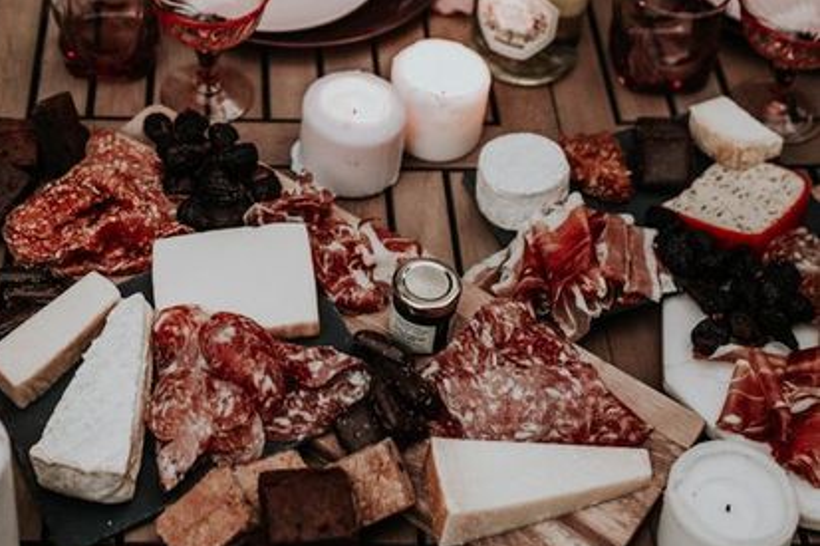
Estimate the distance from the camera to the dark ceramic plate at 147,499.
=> about 1.66 m
